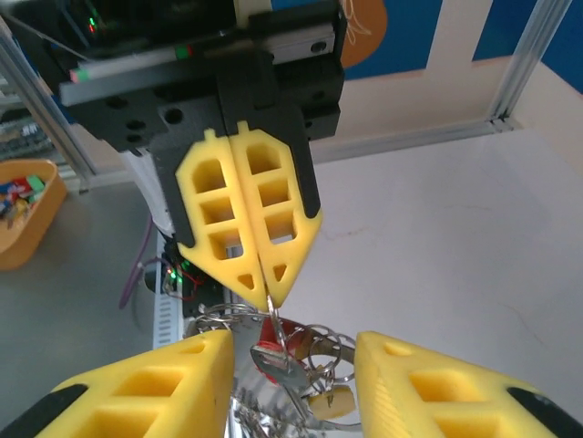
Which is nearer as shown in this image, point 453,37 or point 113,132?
point 113,132

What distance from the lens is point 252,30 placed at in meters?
0.13

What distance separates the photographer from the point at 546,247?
2.098 feet

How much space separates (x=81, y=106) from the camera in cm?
11.6

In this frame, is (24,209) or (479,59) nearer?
(24,209)

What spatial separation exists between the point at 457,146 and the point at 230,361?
85.1 cm

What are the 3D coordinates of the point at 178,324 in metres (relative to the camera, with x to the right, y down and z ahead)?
(-0.185, 0.174, 0.591)

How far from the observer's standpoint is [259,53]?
12.1 centimetres

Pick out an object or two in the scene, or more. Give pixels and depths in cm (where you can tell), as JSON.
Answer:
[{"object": "white table", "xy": [437, 237], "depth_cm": 66.7}, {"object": "keys", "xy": [273, 359]}]

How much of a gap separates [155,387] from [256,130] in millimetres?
79

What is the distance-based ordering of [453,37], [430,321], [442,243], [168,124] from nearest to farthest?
[168,124] → [430,321] → [442,243] → [453,37]

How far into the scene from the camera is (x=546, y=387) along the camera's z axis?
1.649 ft

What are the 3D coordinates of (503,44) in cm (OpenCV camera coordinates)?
(46.9, -38.3, 77.8)

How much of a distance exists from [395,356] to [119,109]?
0.11 metres

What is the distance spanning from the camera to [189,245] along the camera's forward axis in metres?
0.12

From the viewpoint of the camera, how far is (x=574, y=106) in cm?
72.5

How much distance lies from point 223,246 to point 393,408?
0.08 meters

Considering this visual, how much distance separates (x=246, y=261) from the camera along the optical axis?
4.76 inches
